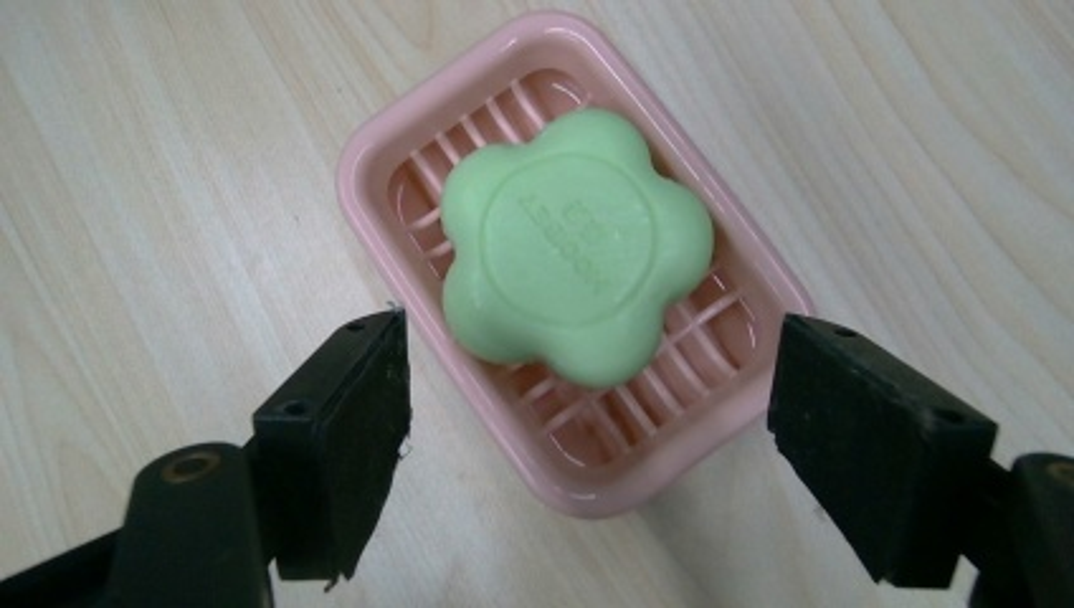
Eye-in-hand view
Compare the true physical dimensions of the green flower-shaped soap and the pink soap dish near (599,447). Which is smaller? the green flower-shaped soap
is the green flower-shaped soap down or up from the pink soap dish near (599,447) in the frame up
